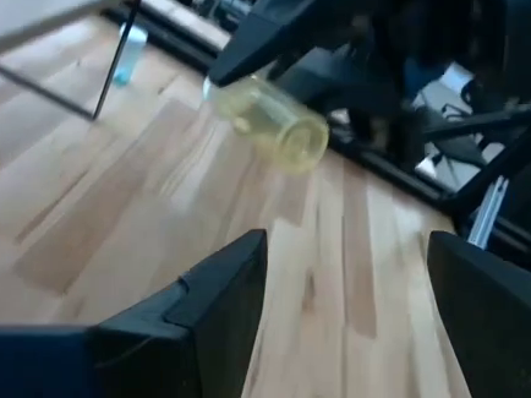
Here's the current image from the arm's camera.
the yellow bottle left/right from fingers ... Left: 37 mm.
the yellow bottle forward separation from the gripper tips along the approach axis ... 74 mm.
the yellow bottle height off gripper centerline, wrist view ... Up: 26 mm.
